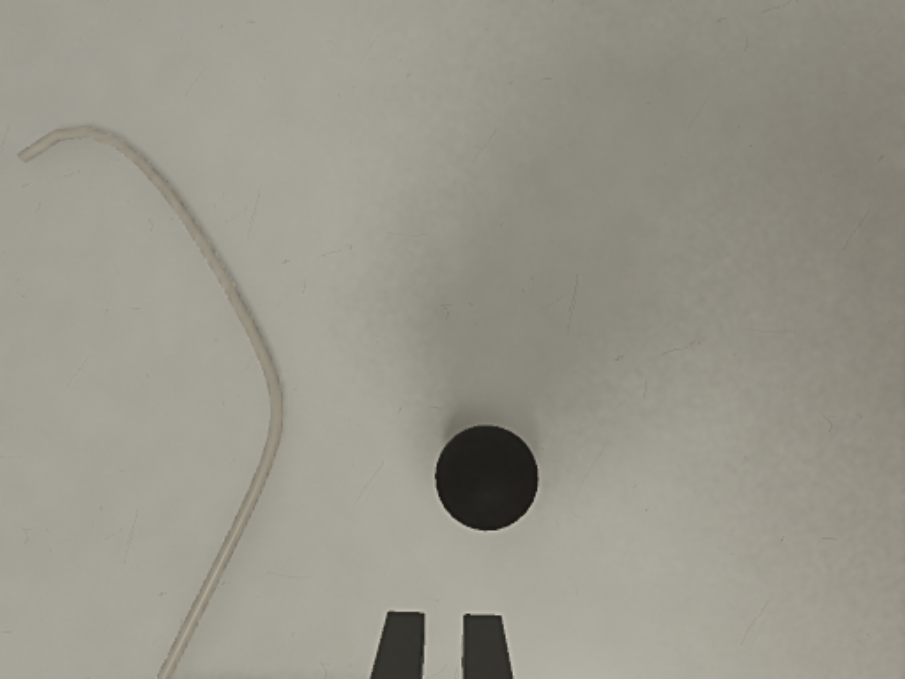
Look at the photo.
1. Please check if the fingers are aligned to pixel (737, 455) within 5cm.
no
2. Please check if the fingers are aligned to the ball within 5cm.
yes
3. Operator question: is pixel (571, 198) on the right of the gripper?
yes
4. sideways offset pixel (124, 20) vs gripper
left: 17.7cm
